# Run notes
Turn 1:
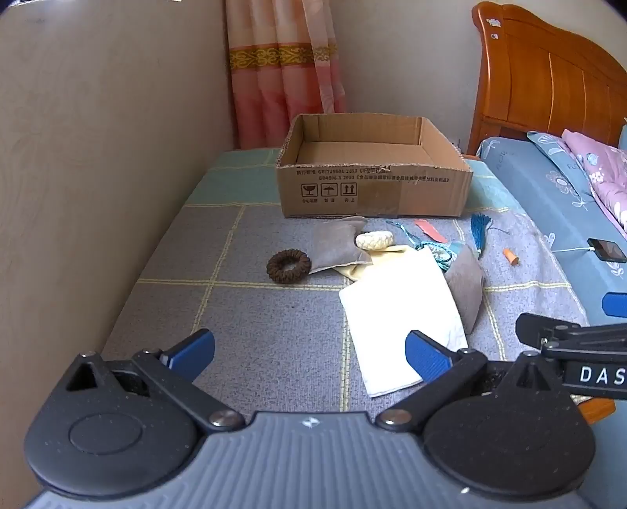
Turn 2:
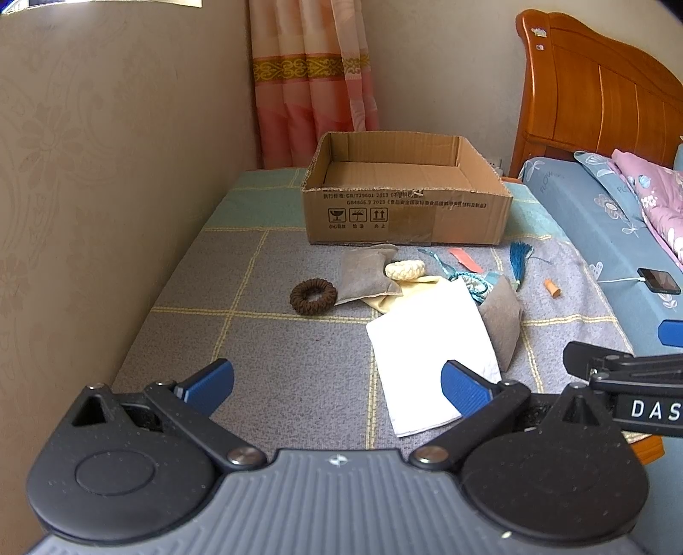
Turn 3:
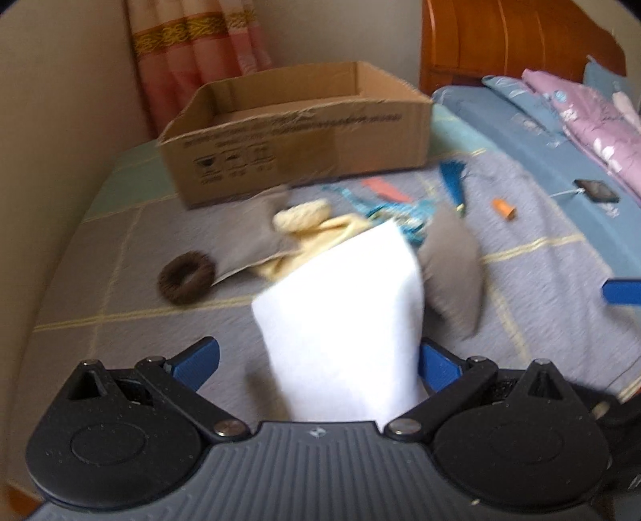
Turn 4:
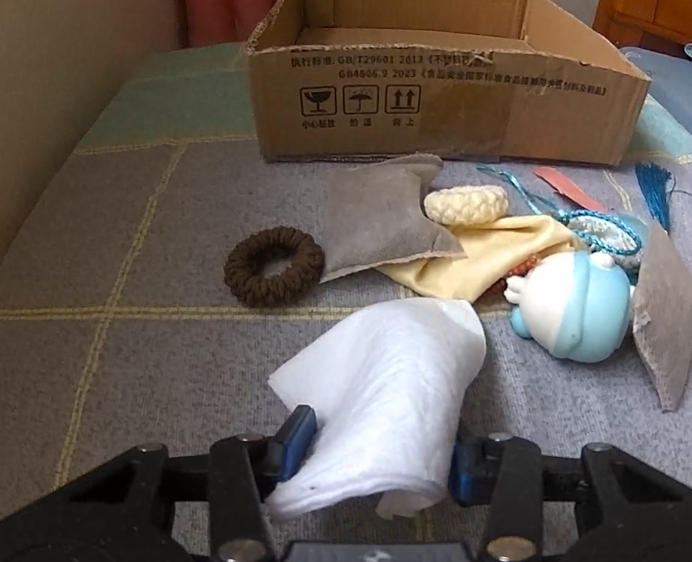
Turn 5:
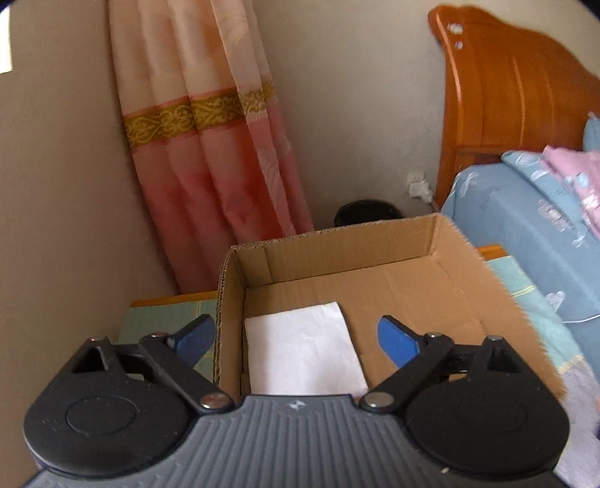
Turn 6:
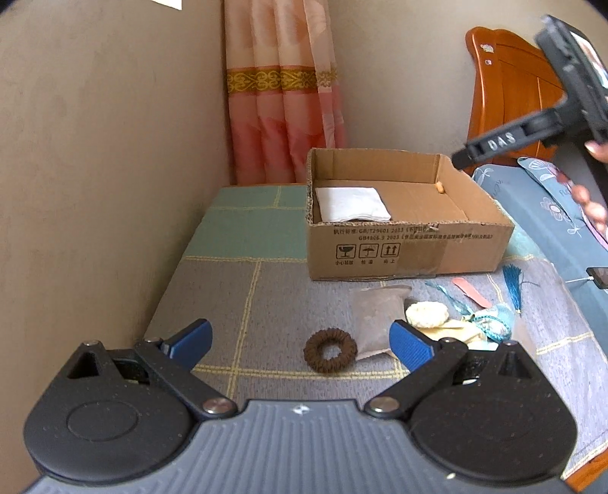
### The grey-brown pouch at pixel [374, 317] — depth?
10.0 inches, roughly.

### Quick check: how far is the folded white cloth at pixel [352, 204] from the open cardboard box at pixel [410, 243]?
5.3 inches

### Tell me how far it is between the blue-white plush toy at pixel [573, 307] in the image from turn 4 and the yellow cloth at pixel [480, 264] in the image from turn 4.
Estimated: 1.9 inches.

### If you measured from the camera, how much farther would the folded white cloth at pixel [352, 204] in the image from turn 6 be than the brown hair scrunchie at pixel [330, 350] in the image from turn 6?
5.7 inches farther.

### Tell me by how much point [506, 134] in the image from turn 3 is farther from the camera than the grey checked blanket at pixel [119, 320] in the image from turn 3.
Estimated 16.9 inches.

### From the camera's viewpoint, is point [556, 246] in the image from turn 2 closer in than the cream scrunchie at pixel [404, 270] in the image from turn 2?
no

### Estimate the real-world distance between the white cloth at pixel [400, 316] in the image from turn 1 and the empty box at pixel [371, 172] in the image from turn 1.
Around 7.1 inches.

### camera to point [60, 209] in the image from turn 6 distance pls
It's 6.3 inches away.

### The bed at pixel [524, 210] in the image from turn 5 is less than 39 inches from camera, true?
yes

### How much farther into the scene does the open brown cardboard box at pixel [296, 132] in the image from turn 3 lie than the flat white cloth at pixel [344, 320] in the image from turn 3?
It's 3.5 inches deeper.

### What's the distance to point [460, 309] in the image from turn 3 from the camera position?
About 6.2 inches.

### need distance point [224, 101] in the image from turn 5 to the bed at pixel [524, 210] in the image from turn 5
32.5 inches or so.

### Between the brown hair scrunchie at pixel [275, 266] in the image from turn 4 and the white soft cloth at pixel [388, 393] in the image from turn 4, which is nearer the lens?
The white soft cloth.

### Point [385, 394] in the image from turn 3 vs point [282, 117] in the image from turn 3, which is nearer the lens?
Point [385, 394] in the image from turn 3 sits closer.

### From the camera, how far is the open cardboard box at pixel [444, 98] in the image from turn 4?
Roughly 9.8 inches from the viewpoint.

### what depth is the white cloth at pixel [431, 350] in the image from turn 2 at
Its depth is about 9.7 inches.

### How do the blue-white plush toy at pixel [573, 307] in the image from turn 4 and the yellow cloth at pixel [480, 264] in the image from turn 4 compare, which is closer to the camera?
Going with the blue-white plush toy.

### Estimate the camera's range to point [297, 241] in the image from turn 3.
8.0 inches, roughly.

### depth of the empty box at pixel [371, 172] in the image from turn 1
It's about 13.1 inches away.

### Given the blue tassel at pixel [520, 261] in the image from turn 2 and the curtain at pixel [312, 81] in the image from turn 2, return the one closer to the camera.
The closer one is the blue tassel.

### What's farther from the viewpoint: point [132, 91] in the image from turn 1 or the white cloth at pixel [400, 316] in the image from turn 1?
point [132, 91] in the image from turn 1

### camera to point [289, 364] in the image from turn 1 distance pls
It's 9.4 inches away.

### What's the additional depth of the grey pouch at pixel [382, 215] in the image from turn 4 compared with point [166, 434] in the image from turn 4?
1.9 inches more distance.

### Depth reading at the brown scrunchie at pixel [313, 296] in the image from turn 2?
The depth is 13.0 inches.

